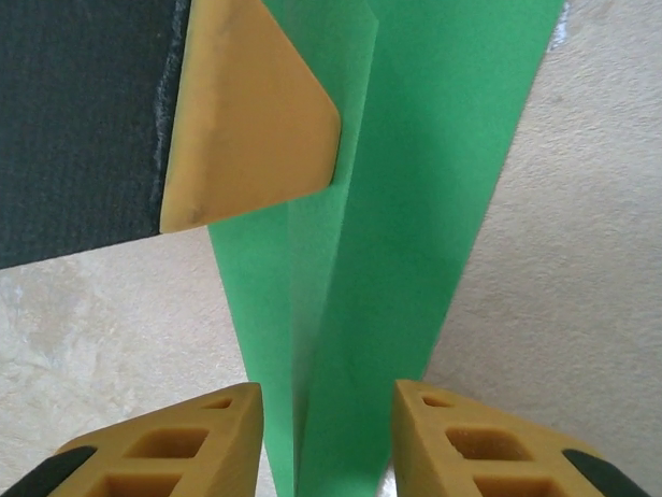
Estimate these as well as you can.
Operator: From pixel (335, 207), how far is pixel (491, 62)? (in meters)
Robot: ~0.055m
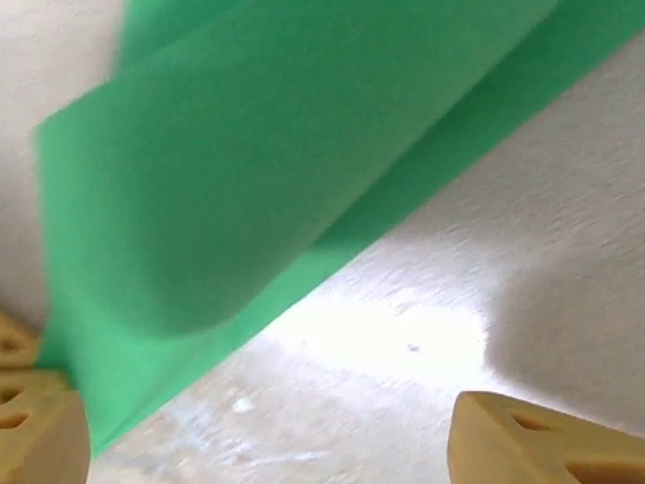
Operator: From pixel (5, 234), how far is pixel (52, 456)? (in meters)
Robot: ~0.085m
